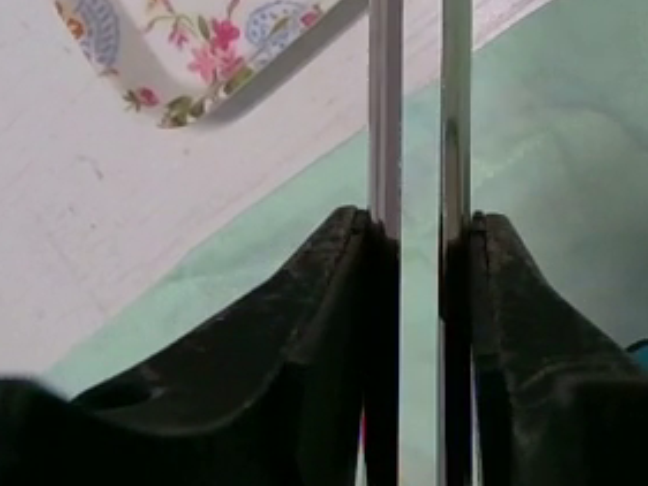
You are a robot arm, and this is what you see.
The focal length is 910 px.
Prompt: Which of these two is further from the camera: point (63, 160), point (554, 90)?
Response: point (63, 160)

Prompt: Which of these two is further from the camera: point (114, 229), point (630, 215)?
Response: point (114, 229)

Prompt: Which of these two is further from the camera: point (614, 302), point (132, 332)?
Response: point (132, 332)

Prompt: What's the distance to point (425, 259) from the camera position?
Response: 246 mm

